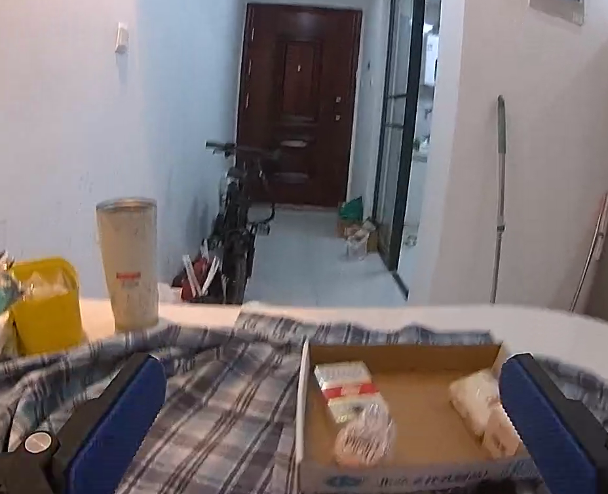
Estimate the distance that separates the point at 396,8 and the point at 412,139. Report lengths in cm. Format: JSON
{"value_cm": 122.7}
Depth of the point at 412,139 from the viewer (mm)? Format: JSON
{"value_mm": 2532}
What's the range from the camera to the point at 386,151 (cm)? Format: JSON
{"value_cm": 301.5}
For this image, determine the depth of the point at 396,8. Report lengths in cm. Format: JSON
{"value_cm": 276.5}
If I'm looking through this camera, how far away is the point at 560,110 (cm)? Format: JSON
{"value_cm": 145.9}
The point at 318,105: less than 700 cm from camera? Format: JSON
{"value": true}
